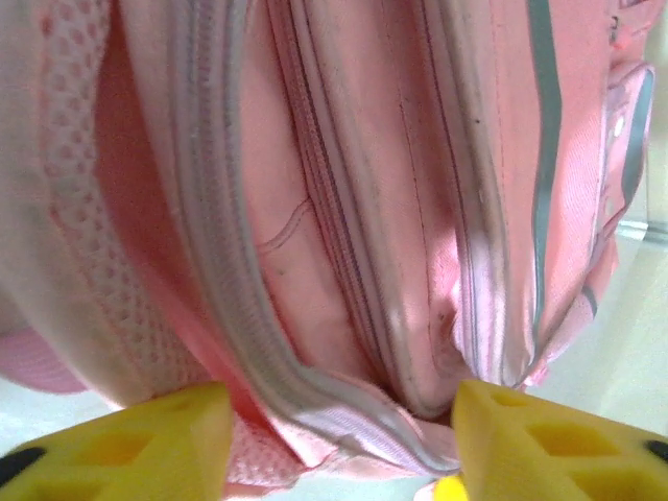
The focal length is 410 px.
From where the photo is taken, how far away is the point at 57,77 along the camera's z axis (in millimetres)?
60

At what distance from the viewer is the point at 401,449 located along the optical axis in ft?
0.338

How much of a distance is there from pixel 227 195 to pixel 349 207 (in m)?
0.029

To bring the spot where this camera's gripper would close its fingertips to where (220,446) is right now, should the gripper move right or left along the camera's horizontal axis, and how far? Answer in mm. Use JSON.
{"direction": "left", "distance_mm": 26}

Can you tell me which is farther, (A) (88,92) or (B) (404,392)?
(B) (404,392)

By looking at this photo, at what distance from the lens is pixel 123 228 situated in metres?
0.077

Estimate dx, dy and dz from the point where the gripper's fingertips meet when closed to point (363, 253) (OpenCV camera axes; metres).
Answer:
(0.005, -0.034, 0.002)

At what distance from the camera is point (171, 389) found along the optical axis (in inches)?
3.21

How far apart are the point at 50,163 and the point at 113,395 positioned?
0.144 feet

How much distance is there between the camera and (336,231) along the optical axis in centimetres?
9.4

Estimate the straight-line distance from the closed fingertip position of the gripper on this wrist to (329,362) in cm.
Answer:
1.0

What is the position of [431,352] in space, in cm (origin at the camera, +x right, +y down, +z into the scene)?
(2.6, 2.8, 11.2)

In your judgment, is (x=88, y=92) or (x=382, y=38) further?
(x=382, y=38)

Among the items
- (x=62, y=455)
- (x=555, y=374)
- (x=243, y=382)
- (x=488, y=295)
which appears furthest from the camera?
(x=555, y=374)

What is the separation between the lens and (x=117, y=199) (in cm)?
7.6

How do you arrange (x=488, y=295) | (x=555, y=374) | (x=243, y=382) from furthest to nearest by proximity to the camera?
(x=555, y=374), (x=488, y=295), (x=243, y=382)

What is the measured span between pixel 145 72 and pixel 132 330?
0.045 metres

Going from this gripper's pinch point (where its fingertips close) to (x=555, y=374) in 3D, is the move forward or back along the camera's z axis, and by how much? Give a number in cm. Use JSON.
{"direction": "forward", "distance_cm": 46.6}

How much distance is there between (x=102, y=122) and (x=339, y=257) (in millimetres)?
54

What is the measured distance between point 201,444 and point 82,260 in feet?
0.129

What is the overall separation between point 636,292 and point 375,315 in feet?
2.767

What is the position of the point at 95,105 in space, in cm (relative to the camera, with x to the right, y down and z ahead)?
(-4.0, -2.4, 6.8)

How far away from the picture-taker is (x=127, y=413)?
2.96 inches

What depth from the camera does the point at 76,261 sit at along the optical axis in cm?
6.7

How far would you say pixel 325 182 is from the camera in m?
0.090

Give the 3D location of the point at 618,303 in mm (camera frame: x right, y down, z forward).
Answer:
(500, 94, 716)

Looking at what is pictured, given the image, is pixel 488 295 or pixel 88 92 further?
pixel 488 295
